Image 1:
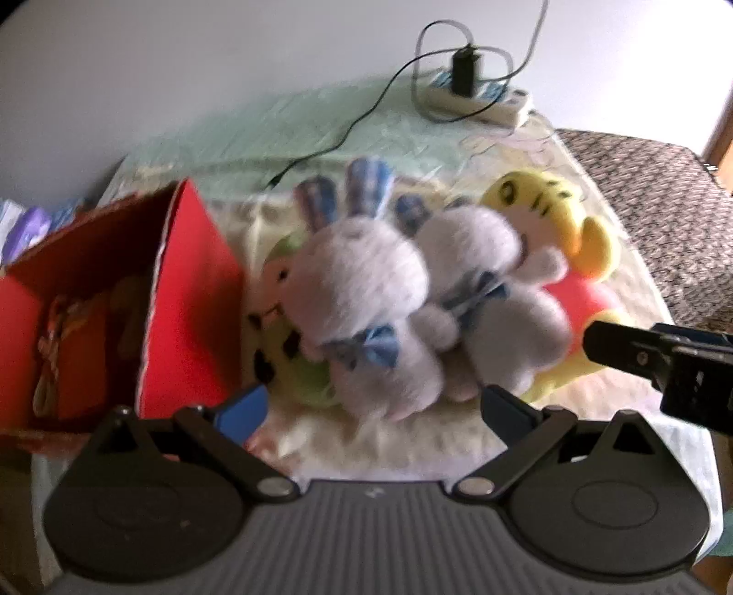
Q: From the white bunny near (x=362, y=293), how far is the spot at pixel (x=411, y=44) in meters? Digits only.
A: 0.545
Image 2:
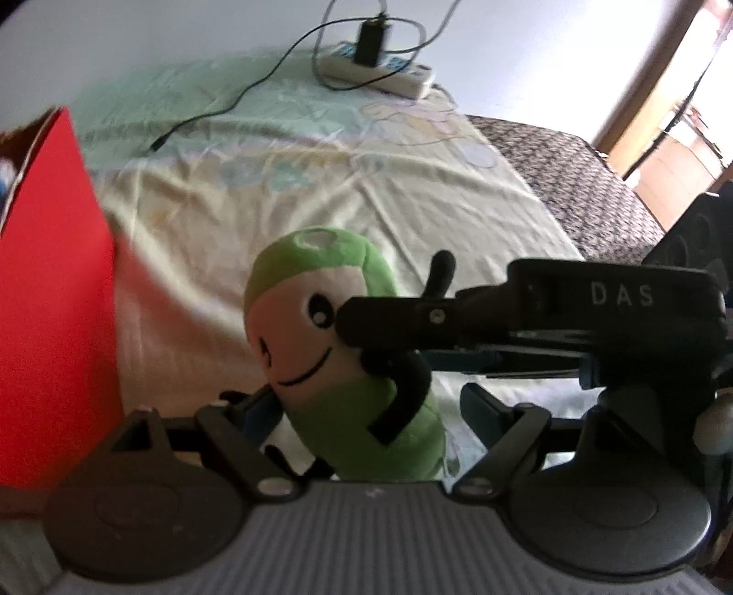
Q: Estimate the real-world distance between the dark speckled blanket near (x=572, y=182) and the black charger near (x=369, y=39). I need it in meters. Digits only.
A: 0.588
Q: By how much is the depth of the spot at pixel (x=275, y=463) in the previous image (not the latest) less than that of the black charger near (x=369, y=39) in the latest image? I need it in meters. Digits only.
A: 0.127
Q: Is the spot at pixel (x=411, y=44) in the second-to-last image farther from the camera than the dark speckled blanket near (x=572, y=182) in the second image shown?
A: no
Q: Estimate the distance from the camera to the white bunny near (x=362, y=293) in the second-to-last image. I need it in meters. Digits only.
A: 0.164
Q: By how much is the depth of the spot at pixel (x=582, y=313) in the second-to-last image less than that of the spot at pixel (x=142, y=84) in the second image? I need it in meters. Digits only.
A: 0.144
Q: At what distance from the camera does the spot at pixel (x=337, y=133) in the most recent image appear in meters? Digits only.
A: 0.336
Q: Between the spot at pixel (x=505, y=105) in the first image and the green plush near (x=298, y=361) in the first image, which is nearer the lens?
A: green plush near (x=298, y=361) in the first image
